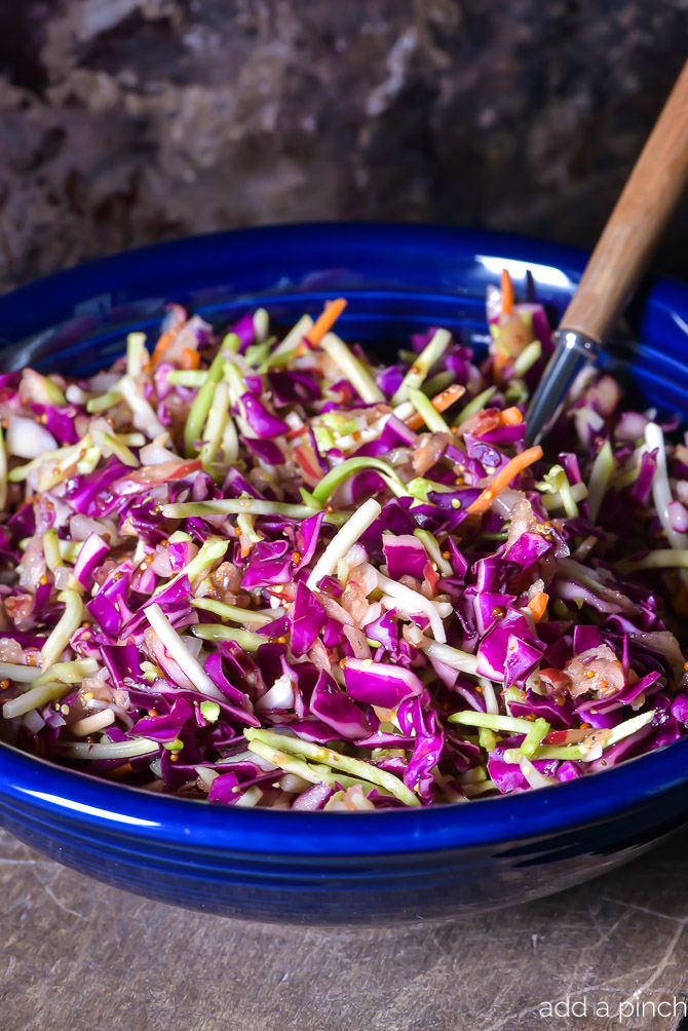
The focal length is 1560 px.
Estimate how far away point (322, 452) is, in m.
0.560
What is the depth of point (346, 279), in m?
0.629
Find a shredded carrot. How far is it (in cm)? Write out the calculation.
Position in the image: (504, 479)
Edge pixels: (467, 511), (538, 446)
Size in the image = √((538 - 467)² + (511 - 446)²) = 96 px
Real size ≈ 3.2 cm
Depth = focal length · real size / size in the image = 1560 · 3.2 / 96 = 52.0 cm
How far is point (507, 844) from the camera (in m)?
0.423
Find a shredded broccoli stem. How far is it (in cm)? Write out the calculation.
Position in the image: (238, 507)
Edge pixels: (162, 509), (348, 513)
Size in the image = √((348 - 162)² + (513 - 509)²) = 186 px
Real size ≈ 6.2 cm
Depth = focal length · real size / size in the image = 1560 · 6.2 / 186 = 52.0 cm
